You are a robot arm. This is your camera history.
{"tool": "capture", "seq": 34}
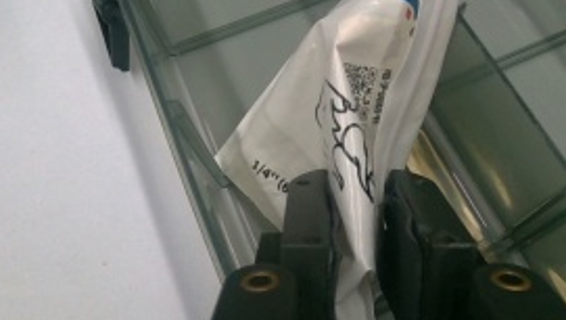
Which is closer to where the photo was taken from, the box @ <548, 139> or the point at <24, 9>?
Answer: box @ <548, 139>
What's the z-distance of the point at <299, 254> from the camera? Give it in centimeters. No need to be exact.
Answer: 7
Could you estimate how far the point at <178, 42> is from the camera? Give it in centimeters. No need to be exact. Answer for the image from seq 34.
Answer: 15
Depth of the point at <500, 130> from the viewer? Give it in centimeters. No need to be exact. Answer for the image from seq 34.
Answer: 13
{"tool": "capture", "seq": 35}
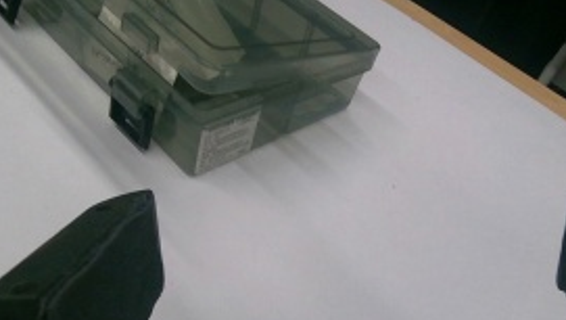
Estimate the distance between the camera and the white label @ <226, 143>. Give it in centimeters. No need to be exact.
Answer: 22
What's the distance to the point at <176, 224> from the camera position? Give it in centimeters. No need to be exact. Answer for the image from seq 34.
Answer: 13
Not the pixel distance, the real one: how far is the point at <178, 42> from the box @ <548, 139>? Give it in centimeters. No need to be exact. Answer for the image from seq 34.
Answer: 12
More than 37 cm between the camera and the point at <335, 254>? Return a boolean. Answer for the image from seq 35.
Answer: false
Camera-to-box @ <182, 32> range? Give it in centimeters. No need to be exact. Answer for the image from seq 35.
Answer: 19
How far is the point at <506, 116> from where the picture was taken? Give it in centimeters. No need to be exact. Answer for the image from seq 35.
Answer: 35
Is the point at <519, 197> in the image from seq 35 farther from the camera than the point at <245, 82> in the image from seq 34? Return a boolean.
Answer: true
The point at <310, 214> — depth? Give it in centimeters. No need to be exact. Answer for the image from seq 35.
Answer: 22
